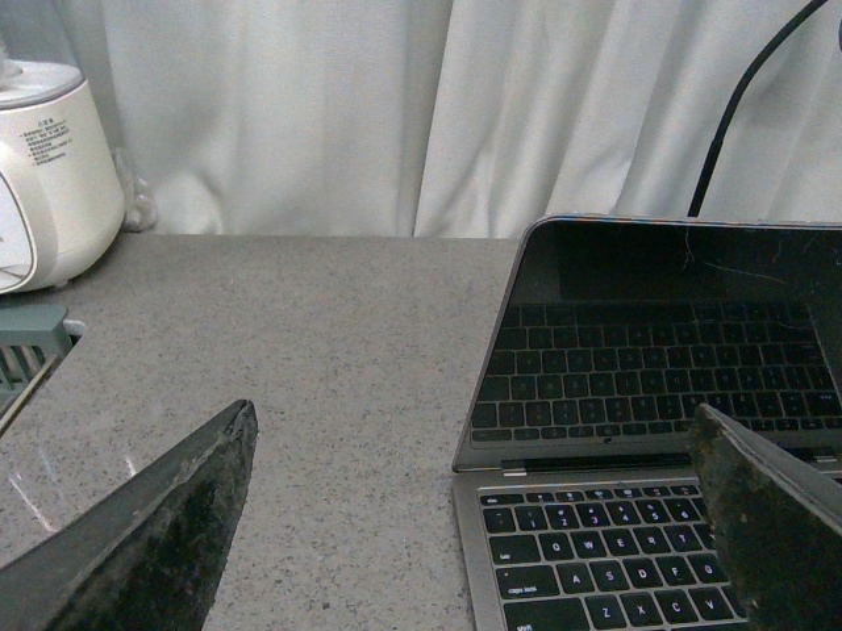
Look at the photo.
end effector approach distance the laptop @ 632,435 - 16.8 cm
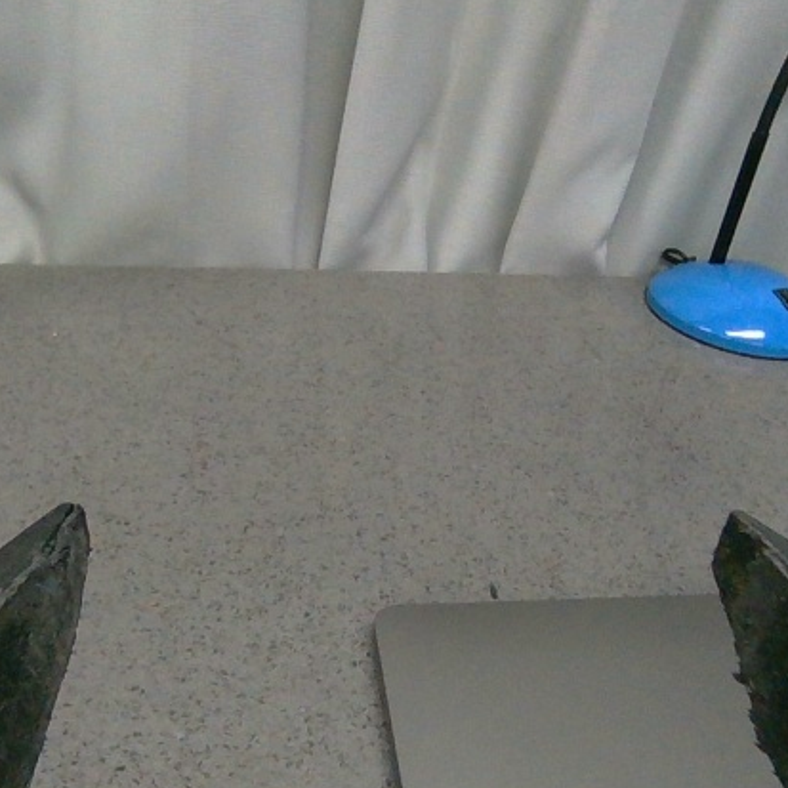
end effector approach distance the laptop @ 569,714 - 11.9 cm
